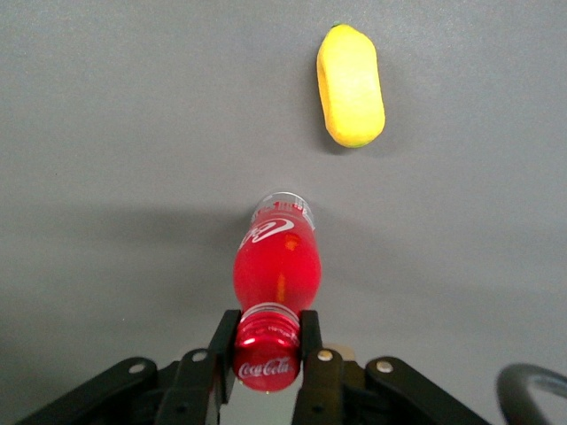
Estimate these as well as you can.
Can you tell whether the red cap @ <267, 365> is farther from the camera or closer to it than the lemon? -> closer
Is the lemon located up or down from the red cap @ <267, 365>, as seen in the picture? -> up
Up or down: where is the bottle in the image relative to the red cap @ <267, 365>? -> up
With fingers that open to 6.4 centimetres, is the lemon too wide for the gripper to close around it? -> No
